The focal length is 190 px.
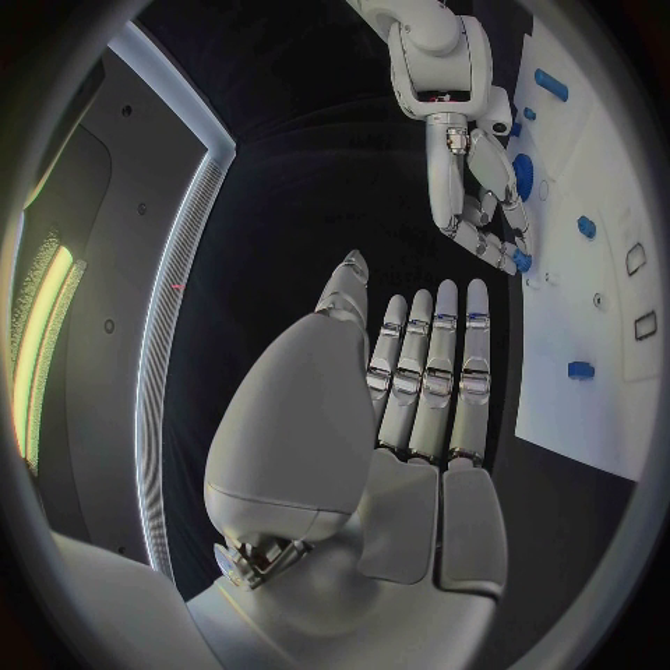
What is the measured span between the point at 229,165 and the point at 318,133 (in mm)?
828

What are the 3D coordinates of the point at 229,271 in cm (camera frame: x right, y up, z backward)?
(-55.3, 26.5, -86.6)

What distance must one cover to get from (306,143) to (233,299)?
864 millimetres

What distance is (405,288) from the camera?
588 mm

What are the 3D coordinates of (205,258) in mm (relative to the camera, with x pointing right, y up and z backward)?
(-809, 380, -973)

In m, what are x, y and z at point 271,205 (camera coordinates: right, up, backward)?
(-0.344, 0.542, -0.873)

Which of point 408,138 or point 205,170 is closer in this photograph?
point 408,138

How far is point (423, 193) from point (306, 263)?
0.523 m

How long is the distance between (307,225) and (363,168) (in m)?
0.343

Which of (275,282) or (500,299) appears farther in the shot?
(275,282)

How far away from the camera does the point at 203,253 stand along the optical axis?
3.280 ft

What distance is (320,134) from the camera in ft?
2.987

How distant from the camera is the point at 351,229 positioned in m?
0.693

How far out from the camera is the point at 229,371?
0.743 m

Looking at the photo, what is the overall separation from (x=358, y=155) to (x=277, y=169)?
502mm

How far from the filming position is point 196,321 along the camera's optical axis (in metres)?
0.884

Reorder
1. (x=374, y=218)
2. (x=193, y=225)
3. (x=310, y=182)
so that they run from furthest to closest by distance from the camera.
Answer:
(x=193, y=225) > (x=310, y=182) > (x=374, y=218)

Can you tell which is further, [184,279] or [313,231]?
[184,279]

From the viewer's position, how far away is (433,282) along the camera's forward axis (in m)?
0.564

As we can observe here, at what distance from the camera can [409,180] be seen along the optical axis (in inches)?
26.15

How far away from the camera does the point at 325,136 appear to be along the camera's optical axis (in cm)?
89.0

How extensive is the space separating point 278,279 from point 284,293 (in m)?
0.065

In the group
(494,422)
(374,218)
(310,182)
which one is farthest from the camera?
(310,182)
